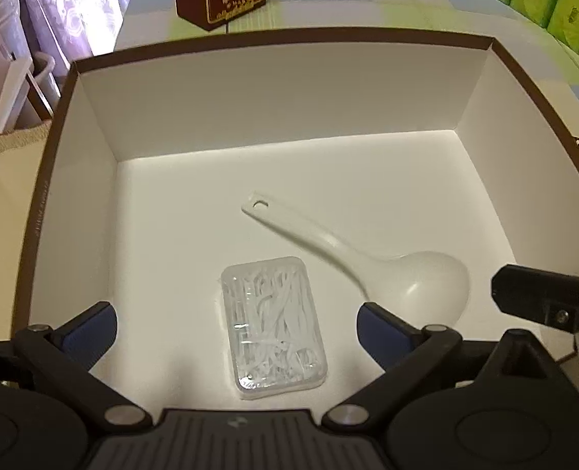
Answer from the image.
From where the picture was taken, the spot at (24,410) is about 5 centimeters away.
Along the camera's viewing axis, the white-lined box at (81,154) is 23 centimeters out.
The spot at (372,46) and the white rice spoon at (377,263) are 16 centimeters apart.
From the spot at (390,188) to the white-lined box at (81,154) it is 25 centimeters.
